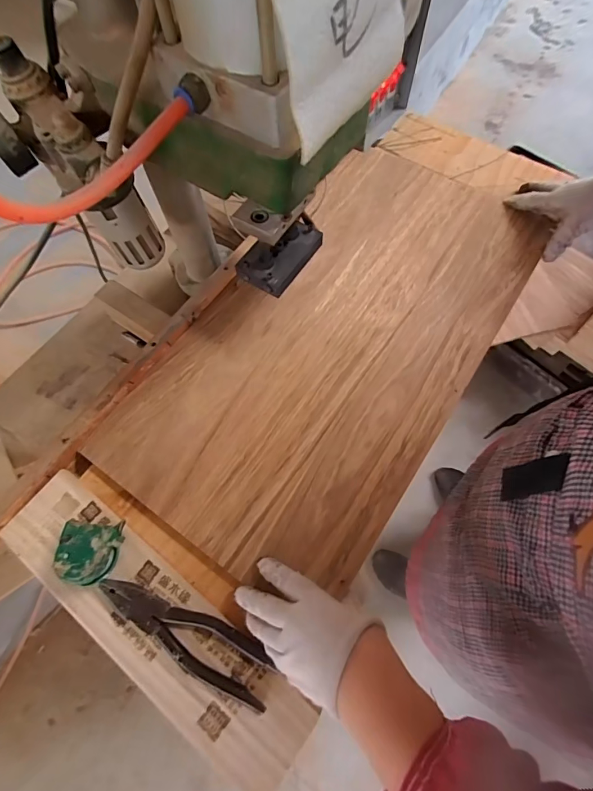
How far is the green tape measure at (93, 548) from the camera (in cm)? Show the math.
Endpoints: (54, 552), (119, 552)
Real span ≈ 6.6 cm
Span in the image = 119 - 54 = 65 px
Focal length ≈ 400 px
Depth = focal length · real span / span in the image = 400 · 6.6 / 65 = 40.6 cm
